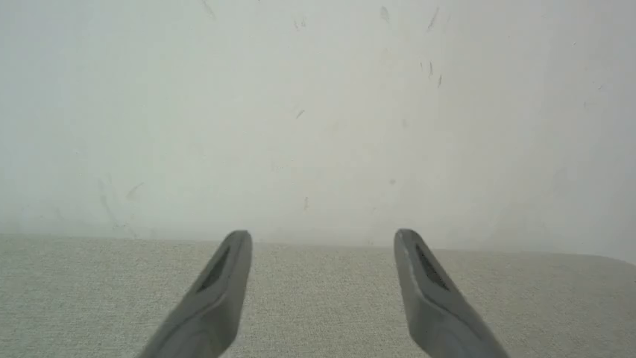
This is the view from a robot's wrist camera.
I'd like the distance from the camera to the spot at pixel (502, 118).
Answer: 518 mm
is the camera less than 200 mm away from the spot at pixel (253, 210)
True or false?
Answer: False
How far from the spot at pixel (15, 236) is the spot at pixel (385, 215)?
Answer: 439 mm
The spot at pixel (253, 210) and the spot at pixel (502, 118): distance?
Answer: 378 mm
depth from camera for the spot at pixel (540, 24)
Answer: 466 mm
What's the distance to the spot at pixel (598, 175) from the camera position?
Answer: 593 mm
